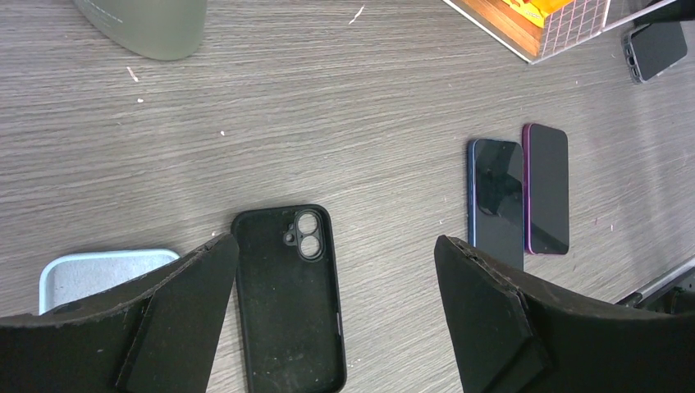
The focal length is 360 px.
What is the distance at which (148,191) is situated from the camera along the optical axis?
236 mm

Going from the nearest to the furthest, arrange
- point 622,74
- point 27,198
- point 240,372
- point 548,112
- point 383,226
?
1. point 27,198
2. point 240,372
3. point 383,226
4. point 548,112
5. point 622,74

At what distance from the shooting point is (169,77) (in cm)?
24.4

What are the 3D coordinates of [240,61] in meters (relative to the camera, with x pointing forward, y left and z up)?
(0.266, 0.081, 0.101)

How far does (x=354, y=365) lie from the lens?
294mm

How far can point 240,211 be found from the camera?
0.26 m

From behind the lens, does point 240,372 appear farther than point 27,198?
Yes

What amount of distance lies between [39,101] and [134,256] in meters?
0.11

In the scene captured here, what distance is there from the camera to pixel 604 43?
0.47 metres

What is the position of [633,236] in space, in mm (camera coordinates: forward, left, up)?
(482, -393, -55)

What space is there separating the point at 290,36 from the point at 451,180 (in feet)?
0.64

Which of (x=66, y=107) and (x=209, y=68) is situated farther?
(x=209, y=68)

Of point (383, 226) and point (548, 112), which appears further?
point (548, 112)

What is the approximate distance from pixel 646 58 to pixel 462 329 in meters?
0.60

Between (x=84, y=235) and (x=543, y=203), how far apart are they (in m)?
0.42

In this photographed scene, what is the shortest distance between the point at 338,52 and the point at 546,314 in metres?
0.28

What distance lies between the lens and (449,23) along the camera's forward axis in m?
0.36

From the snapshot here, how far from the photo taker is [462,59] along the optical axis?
36.1 cm

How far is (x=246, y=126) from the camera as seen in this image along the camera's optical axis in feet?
0.87

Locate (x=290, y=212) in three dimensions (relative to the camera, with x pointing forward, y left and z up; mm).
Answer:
(275, 44, -13)

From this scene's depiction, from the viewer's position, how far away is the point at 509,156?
373 mm

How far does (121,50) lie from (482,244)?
0.34 m

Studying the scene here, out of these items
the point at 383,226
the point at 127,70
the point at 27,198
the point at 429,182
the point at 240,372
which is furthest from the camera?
the point at 429,182
